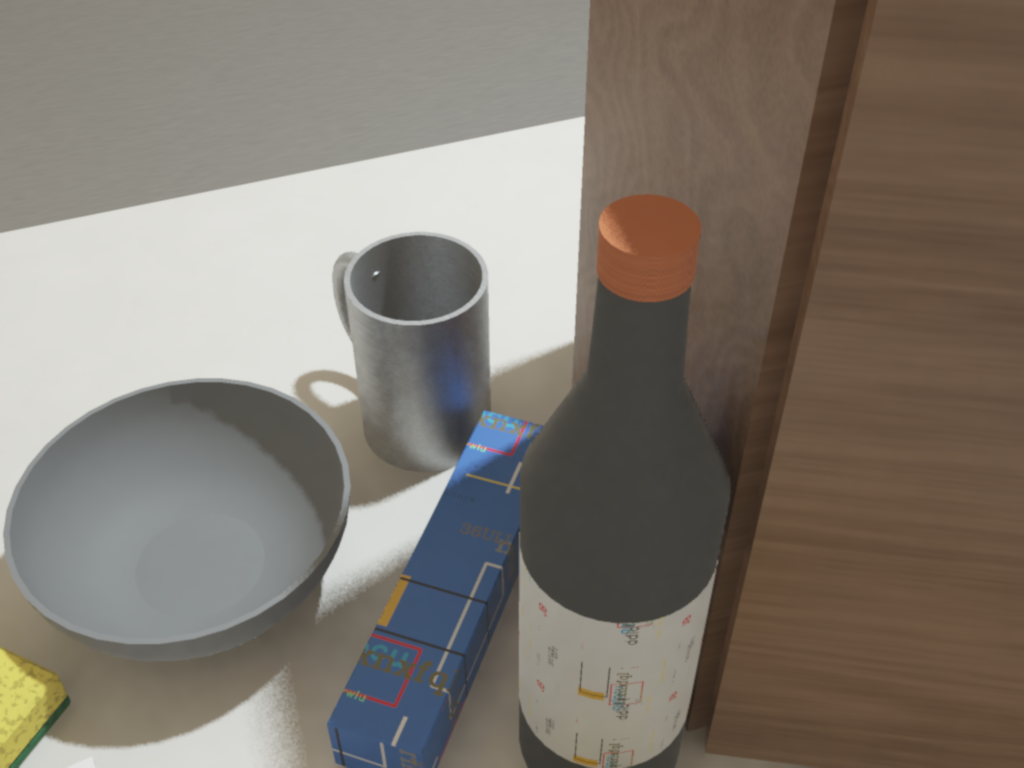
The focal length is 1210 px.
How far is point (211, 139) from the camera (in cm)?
253.5
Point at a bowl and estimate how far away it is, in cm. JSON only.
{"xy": [179, 518], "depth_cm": 65.4}
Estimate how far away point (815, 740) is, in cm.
53.7
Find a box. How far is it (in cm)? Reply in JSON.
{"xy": [439, 611], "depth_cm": 57.2}
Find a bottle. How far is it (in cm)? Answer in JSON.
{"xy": [621, 516], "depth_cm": 40.3}
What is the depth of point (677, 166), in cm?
43.3
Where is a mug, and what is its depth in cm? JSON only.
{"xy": [417, 361], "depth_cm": 62.1}
